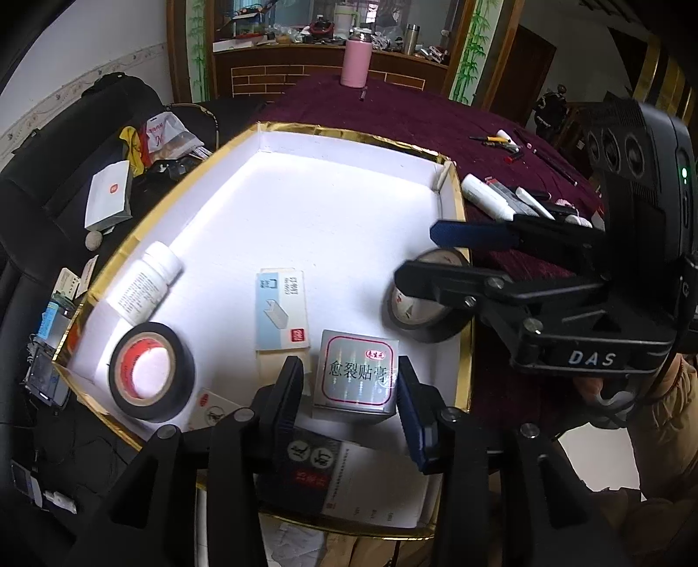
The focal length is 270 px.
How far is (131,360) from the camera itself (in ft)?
0.405

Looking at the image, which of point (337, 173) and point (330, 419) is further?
point (337, 173)

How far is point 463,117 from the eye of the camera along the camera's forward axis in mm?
547

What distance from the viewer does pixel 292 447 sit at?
95 mm

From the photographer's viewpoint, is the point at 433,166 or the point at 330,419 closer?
the point at 330,419

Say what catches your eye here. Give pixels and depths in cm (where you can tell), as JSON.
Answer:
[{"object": "pale blue box", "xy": [282, 314], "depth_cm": 15.4}, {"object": "pink flask", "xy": [356, 61]}, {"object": "white pill bottle", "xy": [146, 284], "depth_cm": 13.9}, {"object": "red core", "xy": [151, 371], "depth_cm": 12.5}]

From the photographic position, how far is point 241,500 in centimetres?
4.4

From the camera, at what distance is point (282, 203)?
23.0 cm

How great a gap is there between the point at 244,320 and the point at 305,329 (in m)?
0.044

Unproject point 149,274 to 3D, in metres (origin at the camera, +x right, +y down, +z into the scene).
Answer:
(-0.131, -0.012, 0.141)

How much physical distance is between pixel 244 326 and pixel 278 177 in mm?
170

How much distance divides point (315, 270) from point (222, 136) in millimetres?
1077

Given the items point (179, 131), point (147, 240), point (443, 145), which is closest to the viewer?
point (147, 240)

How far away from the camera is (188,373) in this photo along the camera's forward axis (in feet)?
0.421

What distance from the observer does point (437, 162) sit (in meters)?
0.260

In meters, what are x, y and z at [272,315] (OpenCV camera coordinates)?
(-0.045, 0.013, 0.153)

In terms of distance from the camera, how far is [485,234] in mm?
152

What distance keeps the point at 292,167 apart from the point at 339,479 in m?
0.284
